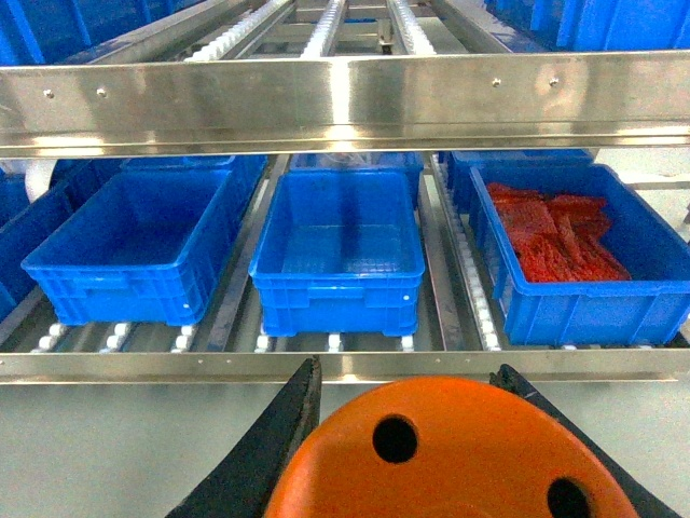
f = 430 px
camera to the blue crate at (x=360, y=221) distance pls 119 centimetres.
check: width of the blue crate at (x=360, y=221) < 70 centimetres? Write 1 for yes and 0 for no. 1
